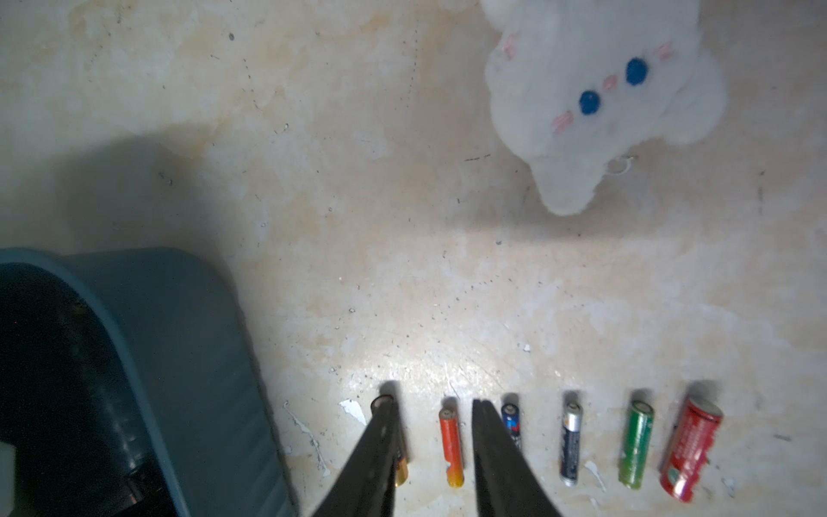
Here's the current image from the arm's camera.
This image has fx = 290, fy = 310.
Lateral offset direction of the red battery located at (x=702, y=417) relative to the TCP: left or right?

The red battery located at (x=702, y=417) lies to the gripper's right.

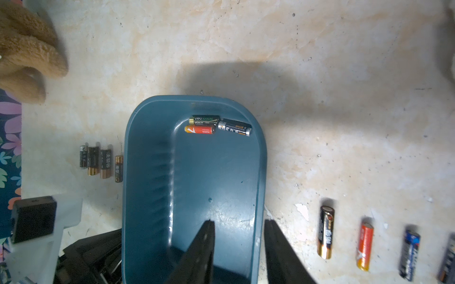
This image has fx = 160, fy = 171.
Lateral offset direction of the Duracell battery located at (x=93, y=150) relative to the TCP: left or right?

The Duracell battery located at (x=93, y=150) lies to the gripper's left.

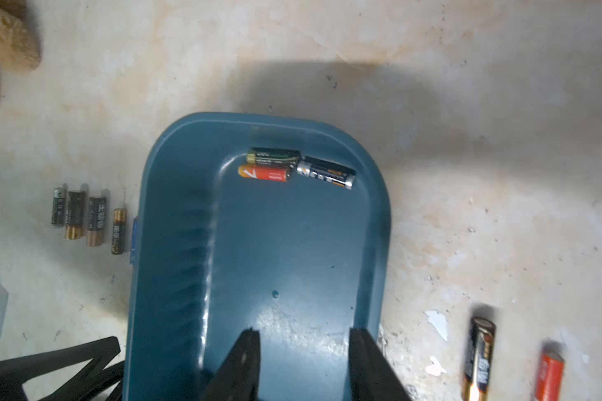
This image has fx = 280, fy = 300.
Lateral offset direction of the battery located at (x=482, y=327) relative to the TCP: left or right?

The battery located at (x=482, y=327) lies to the gripper's right.

